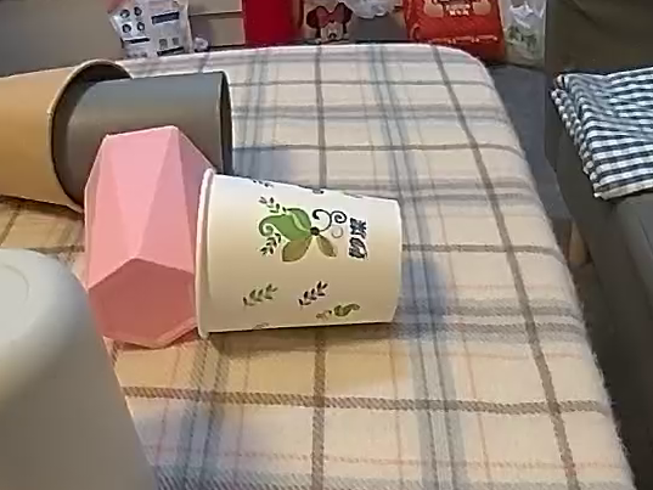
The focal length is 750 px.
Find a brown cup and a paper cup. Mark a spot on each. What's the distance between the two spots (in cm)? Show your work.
Brown cup: at (1, 135), depth: about 37.5 cm
Paper cup: at (292, 255), depth: about 29.1 cm
Difference across the image: about 18.5 cm
Depth difference = 37.5 - 29.1 = 8.4 cm
Straight-line distance = sqrt(difference across the image^2 + depth difference^2) = sqrt(18.5^2 + 8.4^2) = 20.3 cm
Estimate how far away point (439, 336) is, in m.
0.325
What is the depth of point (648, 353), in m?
0.694
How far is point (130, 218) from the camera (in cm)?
30.8
